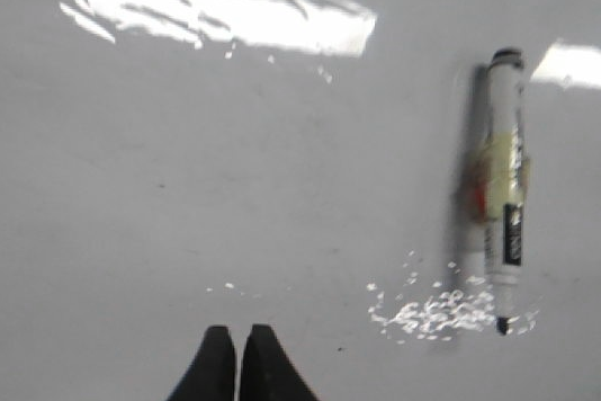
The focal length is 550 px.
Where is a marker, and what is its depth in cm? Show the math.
Pixel: (504, 163)
Edges: (503, 48), (503, 333)
Span in the image = 333 - 48 = 285 px
Actual span ≈ 13.9 cm
Depth = focal length · actual span / span in the image = 550 · 13.9 / 285 = 26.8 cm
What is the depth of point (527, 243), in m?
0.284
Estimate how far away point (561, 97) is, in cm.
29.5
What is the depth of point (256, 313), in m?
0.236
